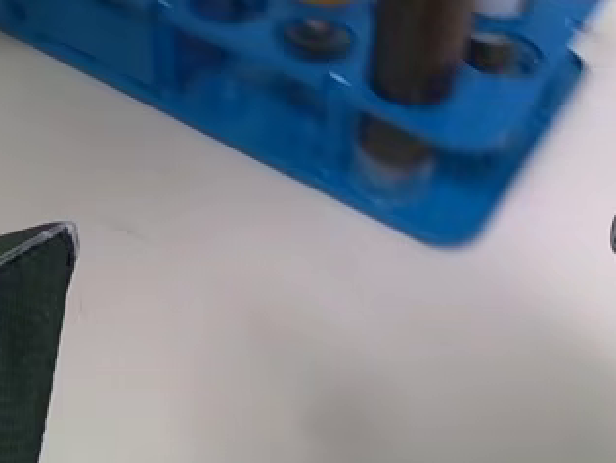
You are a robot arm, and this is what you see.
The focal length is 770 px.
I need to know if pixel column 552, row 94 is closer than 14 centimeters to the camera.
no
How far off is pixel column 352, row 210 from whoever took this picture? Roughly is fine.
27 centimeters
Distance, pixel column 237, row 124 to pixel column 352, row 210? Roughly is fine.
5 centimeters
